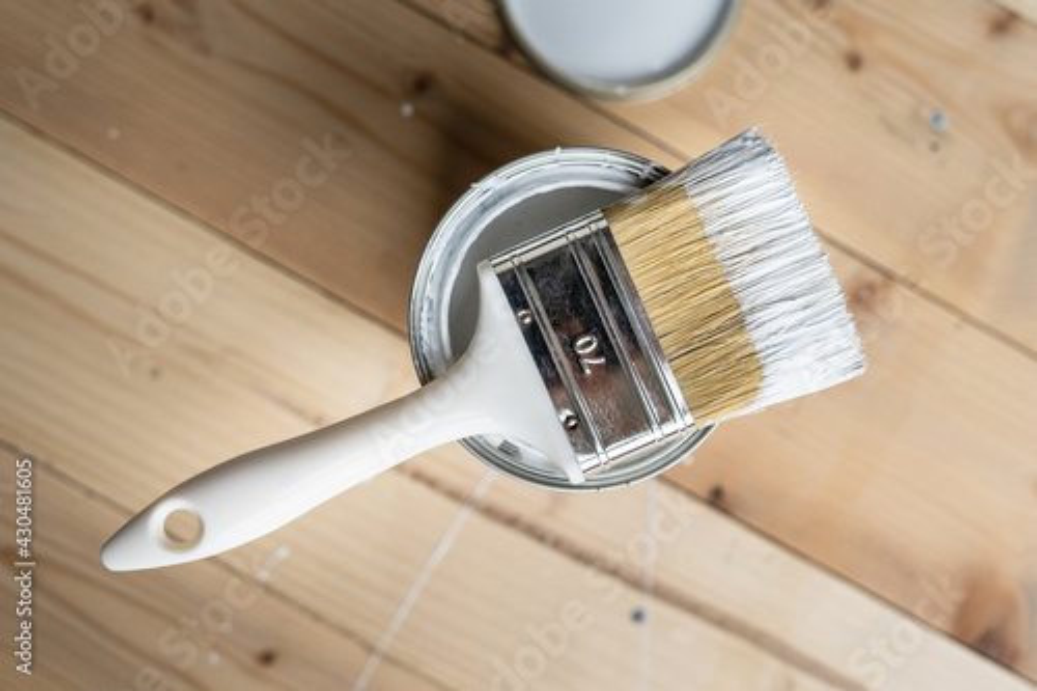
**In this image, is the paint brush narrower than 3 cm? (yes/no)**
no

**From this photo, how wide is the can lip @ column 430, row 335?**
10.5 cm

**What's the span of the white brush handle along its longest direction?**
13.9 cm

